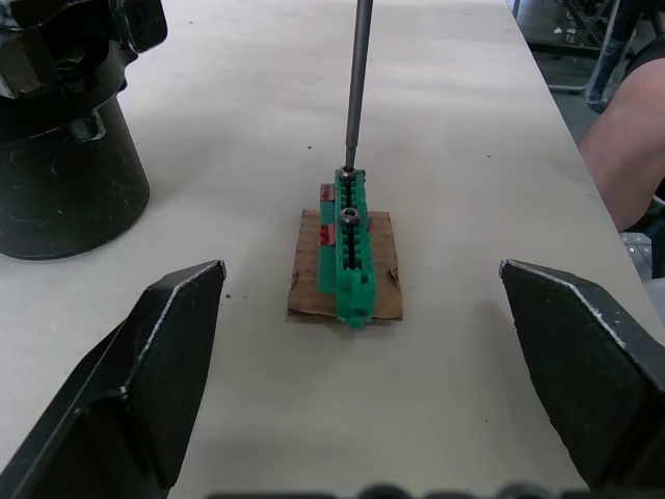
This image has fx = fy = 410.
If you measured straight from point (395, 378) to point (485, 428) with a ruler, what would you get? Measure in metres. 0.021 metres.
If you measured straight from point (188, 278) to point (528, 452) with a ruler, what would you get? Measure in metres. 0.076 metres.
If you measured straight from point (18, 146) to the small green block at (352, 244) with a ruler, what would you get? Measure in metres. 0.077 metres.
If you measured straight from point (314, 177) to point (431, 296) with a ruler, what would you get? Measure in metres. 0.058 metres.
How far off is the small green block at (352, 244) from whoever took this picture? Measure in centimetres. 9.8 centimetres.
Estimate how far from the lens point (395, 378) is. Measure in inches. 3.6 inches.
